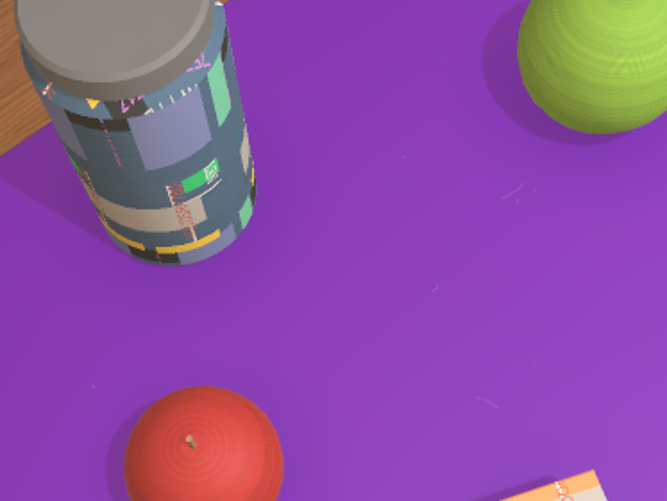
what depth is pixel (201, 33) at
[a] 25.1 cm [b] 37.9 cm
b
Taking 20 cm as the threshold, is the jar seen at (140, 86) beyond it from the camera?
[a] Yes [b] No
a
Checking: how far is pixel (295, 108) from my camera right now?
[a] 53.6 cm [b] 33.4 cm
a
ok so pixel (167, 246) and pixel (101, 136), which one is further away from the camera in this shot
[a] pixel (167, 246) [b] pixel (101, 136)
a
